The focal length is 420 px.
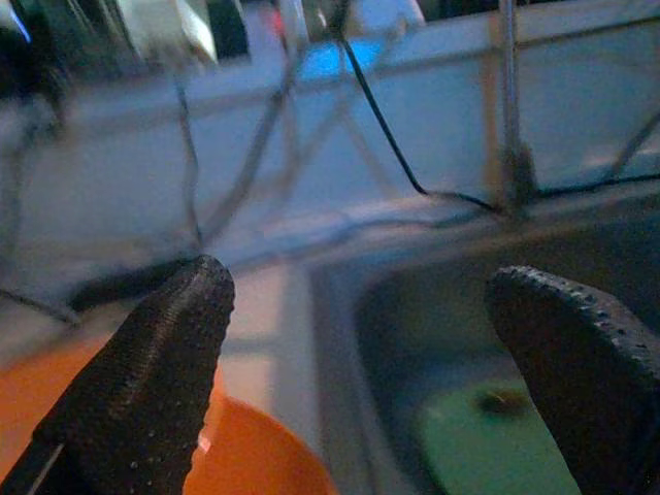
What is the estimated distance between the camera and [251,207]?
0.506 meters

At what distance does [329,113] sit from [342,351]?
27.7 cm

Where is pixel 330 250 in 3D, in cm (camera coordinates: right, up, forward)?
(-0.1, -0.2, 51.7)

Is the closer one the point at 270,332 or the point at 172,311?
the point at 172,311

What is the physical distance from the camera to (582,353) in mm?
70

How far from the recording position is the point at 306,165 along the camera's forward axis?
0.492 metres

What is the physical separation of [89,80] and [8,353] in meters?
0.291

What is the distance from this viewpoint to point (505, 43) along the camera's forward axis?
0.446 m

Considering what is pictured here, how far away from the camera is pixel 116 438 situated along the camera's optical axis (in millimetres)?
57

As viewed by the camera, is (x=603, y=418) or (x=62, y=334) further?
(x=62, y=334)

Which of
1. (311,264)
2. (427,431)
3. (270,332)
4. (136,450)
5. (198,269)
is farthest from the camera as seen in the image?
(311,264)

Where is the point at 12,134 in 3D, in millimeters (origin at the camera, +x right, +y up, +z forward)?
(-349, 125, 450)

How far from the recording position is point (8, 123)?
1.450 ft

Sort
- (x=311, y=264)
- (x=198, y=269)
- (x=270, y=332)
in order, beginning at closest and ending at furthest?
(x=198, y=269)
(x=270, y=332)
(x=311, y=264)

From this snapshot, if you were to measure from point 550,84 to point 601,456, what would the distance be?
53.2cm

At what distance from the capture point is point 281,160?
0.485 m

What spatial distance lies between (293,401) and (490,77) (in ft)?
1.365

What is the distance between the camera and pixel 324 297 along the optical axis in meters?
0.413

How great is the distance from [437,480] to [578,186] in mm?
401

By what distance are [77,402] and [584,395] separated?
0.265ft

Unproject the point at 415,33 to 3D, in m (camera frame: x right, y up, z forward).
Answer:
(0.092, 0.235, 0.448)

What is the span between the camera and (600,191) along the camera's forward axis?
52.4 centimetres

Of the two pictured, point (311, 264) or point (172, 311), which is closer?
point (172, 311)
